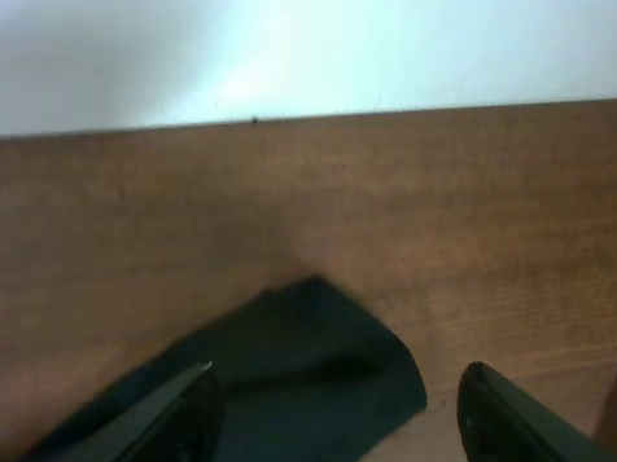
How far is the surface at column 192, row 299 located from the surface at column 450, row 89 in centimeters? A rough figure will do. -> About 17 centimetres.
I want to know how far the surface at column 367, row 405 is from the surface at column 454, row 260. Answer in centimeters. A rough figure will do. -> 8 centimetres or so.
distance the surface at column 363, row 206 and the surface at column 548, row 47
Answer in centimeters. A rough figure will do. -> That's roughly 12 centimetres.
